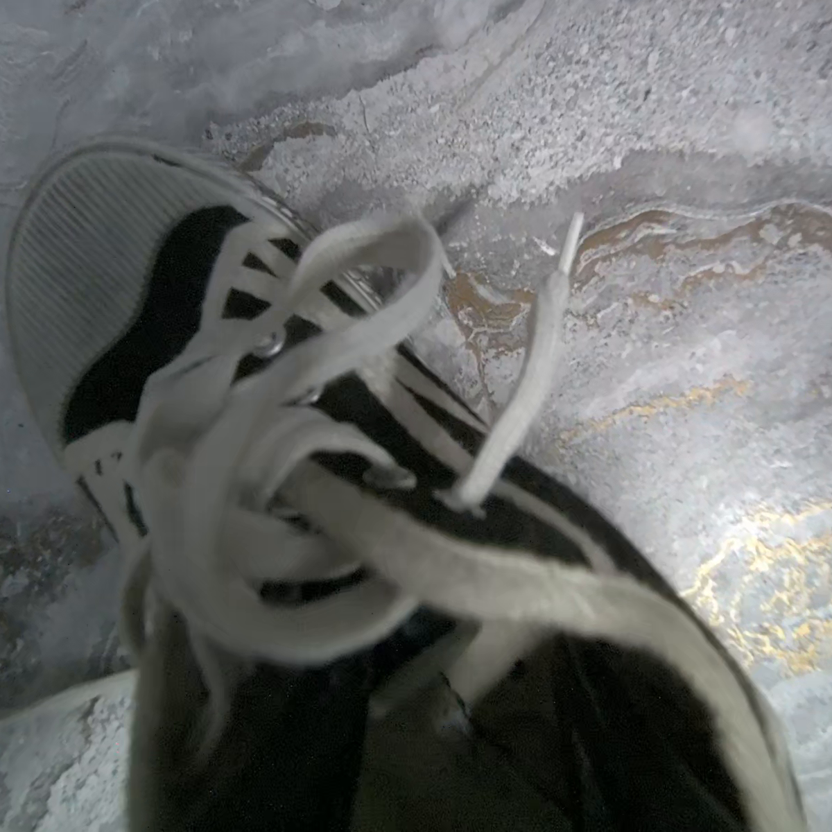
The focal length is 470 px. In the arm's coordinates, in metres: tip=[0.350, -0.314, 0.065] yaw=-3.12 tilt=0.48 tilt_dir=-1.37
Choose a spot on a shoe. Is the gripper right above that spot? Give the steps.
Shoe: at (356, 665)
Spot straight below the gripper: (478, 565)
Offset right in the image: about -0.019 m
Offset up in the image: about 0.002 m
Image right, in the arm's axes = (cos(yaw), sin(yaw)) = (cos(-3.12), sin(-3.12)) = (-1.000, -0.022)
Image up, in the arm's axes = (-sin(yaw), cos(yaw)) = (0.022, -1.000)
Move = offset right * image right + offset up * image up = -0.019 * (-1.000, -0.022) + 0.002 * (0.022, -1.000) = (0.019, -0.002) m
Goal = tip + move = (0.350, -0.314) + (0.019, -0.002) = (0.369, -0.316) m
Distance to move = sqrt(0.019^2 + (-0.002)^2) = 0.019 m
Lined up (within 0.02 m)? 0.019 < 0.02, so yes
